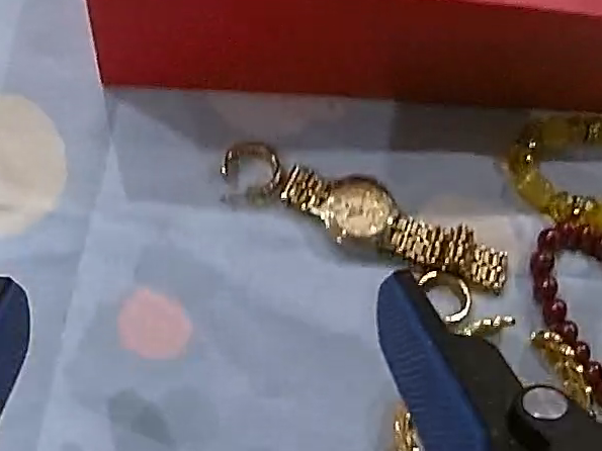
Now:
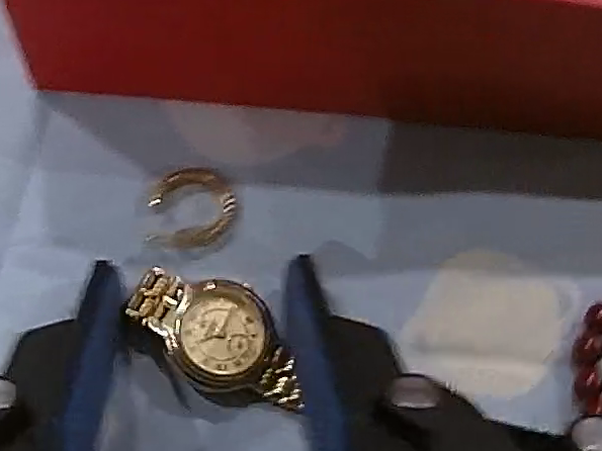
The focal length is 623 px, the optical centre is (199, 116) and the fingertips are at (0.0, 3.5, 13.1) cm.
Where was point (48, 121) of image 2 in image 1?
[116, 111]
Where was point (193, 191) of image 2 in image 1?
[250, 159]
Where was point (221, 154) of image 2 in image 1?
[256, 130]
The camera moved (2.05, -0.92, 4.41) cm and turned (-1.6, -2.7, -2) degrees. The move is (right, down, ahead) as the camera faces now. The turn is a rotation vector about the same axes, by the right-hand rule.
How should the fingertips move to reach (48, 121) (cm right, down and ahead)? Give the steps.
In image 1: (116, 111)
Lens distortion: small
Without the rotation = (116, 111) rotated by (1.6, 2.7, 2) degrees = (146, 91)
Parallax in x = 146 − 48 = 98 px
Pixels from centre = 146 − 199 = -53 px
Depth = (focal length × move right − pixels from centre × move ahead) / parallax = (623 × 2.05 − (-53) × 4.41) / 98 = (1277.15 − (-233.73)) / 98 = 1510.88 / 98 = 15.4 cm
Right of the camera = (x − centre x) × depth / focal length = (48 − 199) × 15.4 / 623 = -3.7 cm
Down from the camera = (y − centre y) × depth / focal length = (121 − 116) × 15.4 / 623 = 0.1 cm
Offset = (right, down, depth) − fingertips = (-3.7, 0.1, 15.4) − (0.0, 3.5, 13.1) = (-3.7, -3.4, 2.3) cm
Is that point where the fingertips would close? no
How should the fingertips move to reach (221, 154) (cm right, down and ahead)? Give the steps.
In image 1: (256, 130)
Lens distortion: small
Without the rotation = (256, 130) rotated by (1.6, 2.7, 2) degrees = (286, 115)
Parallax in x = 286 − 221 = 65 px
Pixels from centre = 286 − 199 = 87 px
Depth = (focal length × move right − pixels from centre × move ahead) / parallax = (623 × 2.05 − 87 × 4.41) / 65 = (1277.15 − 383.67) / 65 = 893.48 / 65 = 13.7 cm
Right of the camera = (x − centre x) × depth / focal length = (221 − 199) × 13.7 / 623 = 0.5 cm
Down from the camera = (y − centre y) × depth / focal length = (154 − 116) × 13.7 / 623 = 0.8 cm
Offset = (right, down, depth) − fingertips = (0.5, 0.8, 13.7) − (0.0, 3.5, 13.1) = (0.5, -2.7, 0.6) cm
Is that point where the fingertips would close? no
